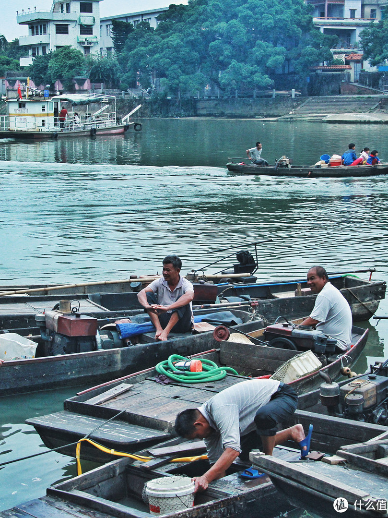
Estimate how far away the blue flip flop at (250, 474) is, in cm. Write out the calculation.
Edges: (240, 477), (261, 472)
Actual size ≈ 19.3 cm
Size in pixels = √((261 − 240)² + (477 − 472)²) = 22 px
Focal length ≈ 670 px
Distance = focal length × actual size / size in pixels = 670 × 19.3 / 22 = 587.8 cm
